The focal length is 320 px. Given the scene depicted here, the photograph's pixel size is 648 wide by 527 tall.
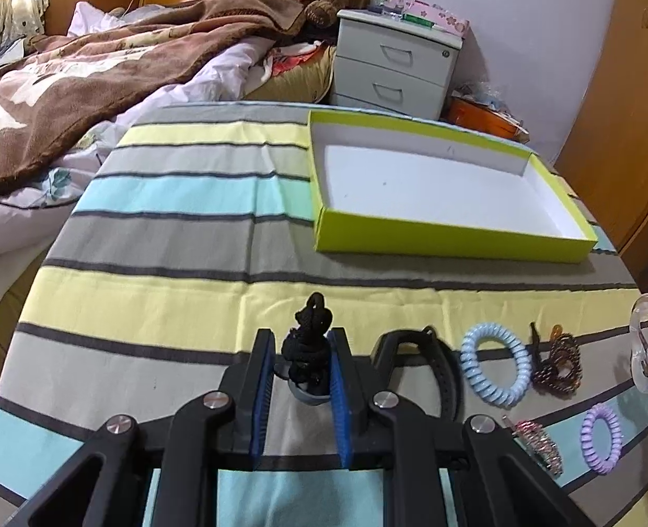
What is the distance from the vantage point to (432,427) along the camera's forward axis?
2.78 inches

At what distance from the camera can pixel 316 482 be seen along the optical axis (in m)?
0.119

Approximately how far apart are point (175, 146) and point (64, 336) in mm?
206

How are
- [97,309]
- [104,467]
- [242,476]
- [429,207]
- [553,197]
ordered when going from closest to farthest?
[104,467]
[242,476]
[97,309]
[429,207]
[553,197]

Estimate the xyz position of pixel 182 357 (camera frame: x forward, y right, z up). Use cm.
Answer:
(14.7, -7.1, -4.8)

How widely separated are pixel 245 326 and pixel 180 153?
189mm

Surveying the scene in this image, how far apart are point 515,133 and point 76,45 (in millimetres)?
1875

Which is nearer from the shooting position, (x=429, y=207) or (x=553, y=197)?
(x=429, y=207)

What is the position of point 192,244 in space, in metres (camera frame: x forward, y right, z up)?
(0.195, -0.084, 0.012)

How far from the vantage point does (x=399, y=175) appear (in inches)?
11.04

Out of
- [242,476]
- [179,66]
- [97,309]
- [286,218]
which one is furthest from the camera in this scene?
[179,66]

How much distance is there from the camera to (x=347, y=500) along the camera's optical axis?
0.379ft

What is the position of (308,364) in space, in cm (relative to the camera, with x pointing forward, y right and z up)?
(10.6, -0.5, -3.4)

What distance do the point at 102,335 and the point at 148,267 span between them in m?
0.053

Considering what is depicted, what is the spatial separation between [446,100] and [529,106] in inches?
17.21

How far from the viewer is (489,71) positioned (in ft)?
3.554

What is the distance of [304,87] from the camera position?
884mm

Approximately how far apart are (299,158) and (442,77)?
841mm

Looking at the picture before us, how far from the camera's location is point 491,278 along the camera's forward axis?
8.56 inches

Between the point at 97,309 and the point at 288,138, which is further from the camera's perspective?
the point at 288,138

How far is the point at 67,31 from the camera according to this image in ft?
3.655

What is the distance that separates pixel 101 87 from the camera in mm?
446

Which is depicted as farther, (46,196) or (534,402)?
(46,196)
